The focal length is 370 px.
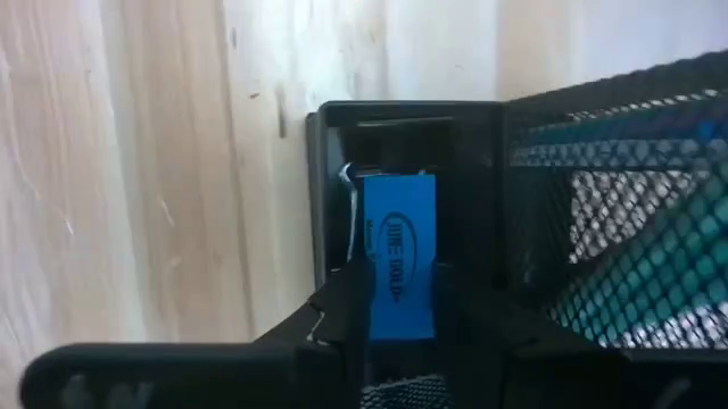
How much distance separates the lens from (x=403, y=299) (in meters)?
0.10

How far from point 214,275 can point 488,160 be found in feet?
0.35

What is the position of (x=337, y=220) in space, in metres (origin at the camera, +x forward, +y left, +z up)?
(0.121, 0.009, -0.005)

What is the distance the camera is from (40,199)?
11.0 cm

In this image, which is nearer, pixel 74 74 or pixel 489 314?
pixel 489 314

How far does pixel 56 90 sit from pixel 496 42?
0.481 feet

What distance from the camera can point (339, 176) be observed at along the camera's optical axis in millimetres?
122

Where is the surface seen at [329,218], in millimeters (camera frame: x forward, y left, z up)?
(121, 12, -4)

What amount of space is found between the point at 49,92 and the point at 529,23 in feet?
0.54

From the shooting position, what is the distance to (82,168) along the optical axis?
111 mm

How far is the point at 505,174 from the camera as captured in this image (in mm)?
139

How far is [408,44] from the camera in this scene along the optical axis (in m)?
0.13

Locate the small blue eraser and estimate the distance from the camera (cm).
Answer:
[397,245], 10.3 cm

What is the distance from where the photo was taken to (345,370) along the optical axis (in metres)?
0.06

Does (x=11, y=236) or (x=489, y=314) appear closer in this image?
(x=489, y=314)

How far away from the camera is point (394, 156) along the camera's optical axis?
12.9cm

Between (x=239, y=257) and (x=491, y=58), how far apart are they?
0.12m
